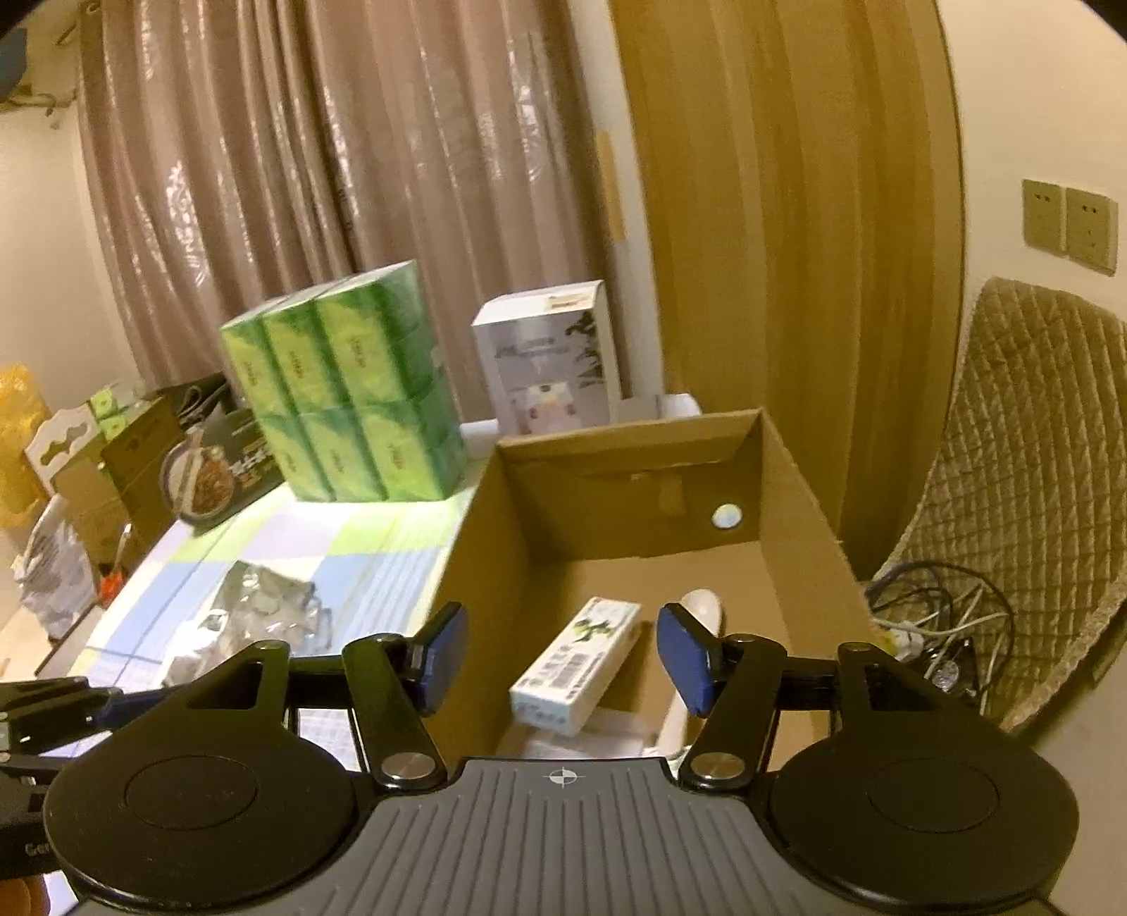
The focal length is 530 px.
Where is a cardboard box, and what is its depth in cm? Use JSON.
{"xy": [577, 516], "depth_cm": 44.1}
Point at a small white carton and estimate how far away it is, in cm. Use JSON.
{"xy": [557, 695], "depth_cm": 28.1}
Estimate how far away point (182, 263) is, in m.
1.334
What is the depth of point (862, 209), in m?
0.559
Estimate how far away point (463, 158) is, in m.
1.220
